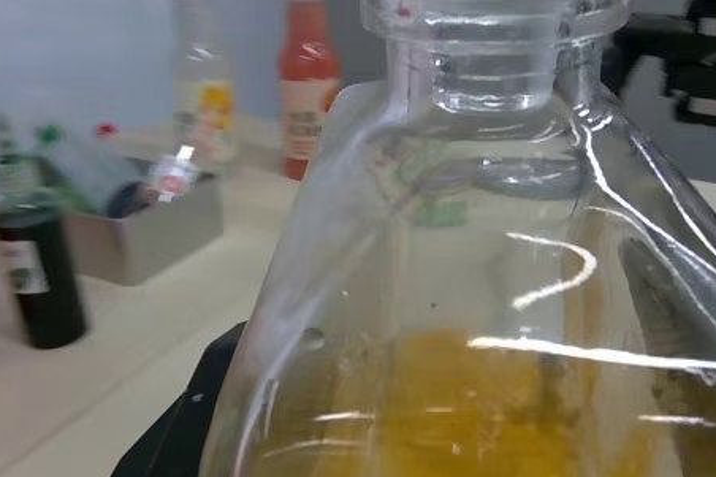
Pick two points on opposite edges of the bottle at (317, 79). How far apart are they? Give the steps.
Physical size ≈ 5.7 cm
Endpoints: (281, 79), (338, 79)
Apparent size = 338 - 281 = 57 px
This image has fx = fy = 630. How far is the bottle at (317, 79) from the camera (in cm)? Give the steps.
Depth = focal length * physical size / apparent size = 630 * 5.7 / 57 = 63.0 cm
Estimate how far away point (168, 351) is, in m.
0.388
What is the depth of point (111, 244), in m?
0.437
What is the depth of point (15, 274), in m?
0.354
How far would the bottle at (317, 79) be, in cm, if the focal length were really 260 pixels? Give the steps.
Depth = focal length * physical size / apparent size = 260 * 5.7 / 57 = 26.0 cm
